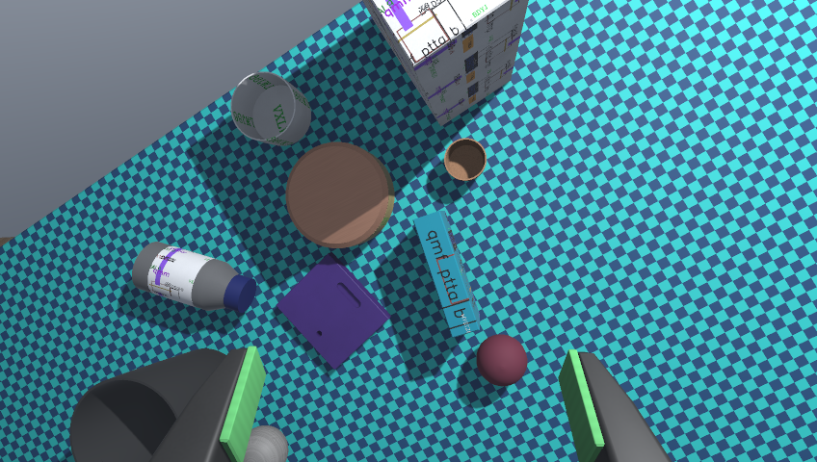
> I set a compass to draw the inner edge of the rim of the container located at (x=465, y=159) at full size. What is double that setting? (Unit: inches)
1.2
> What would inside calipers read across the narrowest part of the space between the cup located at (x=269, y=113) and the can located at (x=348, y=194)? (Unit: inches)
0.8
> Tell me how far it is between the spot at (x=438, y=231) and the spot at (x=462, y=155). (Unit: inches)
3.2
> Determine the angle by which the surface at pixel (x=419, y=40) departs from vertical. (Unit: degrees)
90
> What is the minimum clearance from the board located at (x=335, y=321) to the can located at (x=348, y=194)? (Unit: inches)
0.3
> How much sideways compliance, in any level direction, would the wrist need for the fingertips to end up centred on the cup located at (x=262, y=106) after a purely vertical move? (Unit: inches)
7.8
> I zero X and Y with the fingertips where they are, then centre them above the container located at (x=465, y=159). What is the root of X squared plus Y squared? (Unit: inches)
3.4
